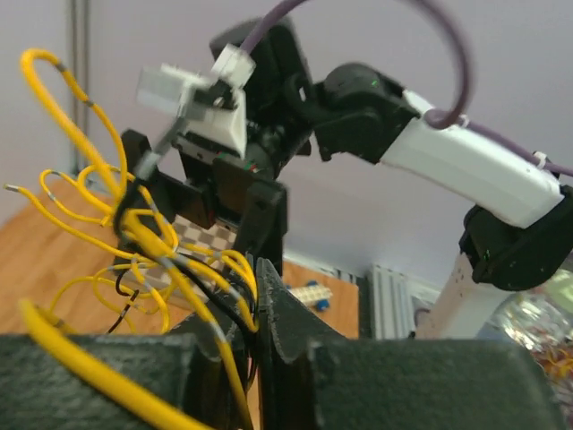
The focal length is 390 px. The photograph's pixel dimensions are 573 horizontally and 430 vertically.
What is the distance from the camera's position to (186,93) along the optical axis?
231mm

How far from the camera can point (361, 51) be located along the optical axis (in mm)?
666

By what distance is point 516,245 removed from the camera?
40.7 cm

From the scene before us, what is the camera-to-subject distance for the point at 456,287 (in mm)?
501

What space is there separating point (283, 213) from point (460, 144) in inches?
7.35

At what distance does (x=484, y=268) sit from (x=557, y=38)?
0.43 meters

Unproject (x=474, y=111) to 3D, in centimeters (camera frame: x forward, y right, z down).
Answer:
(70.4, 32.8, -18.2)

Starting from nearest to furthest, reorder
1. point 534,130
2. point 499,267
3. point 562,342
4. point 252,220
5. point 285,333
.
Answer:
point 285,333 → point 252,220 → point 499,267 → point 534,130 → point 562,342

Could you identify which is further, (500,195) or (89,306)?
(89,306)

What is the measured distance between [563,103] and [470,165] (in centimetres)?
45.6

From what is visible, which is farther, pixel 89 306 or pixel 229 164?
pixel 89 306

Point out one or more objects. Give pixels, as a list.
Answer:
- yellow strands [139,235]

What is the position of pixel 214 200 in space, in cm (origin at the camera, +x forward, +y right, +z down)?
(33.1, -6.3, -1.3)

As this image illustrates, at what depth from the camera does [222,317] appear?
0.09m

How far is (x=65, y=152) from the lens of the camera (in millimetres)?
810

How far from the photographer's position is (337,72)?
353mm

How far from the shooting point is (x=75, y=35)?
0.68 metres

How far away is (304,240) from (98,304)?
477 millimetres
